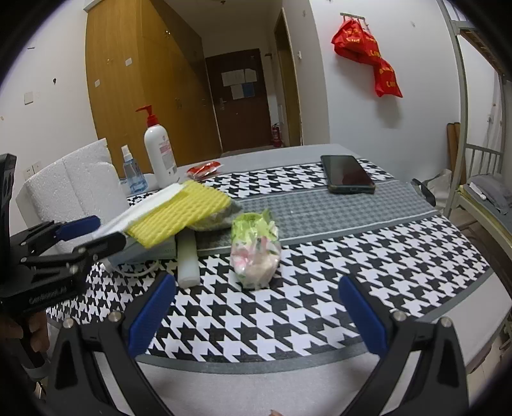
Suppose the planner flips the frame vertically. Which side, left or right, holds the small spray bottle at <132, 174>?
left
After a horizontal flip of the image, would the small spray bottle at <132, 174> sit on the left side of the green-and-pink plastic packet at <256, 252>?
no
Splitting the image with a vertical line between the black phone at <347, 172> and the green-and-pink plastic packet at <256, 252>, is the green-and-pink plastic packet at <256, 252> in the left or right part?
left
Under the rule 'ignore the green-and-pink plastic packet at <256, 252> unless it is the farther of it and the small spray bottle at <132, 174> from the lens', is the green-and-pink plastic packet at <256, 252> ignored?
yes
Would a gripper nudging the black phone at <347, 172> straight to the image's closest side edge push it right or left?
right
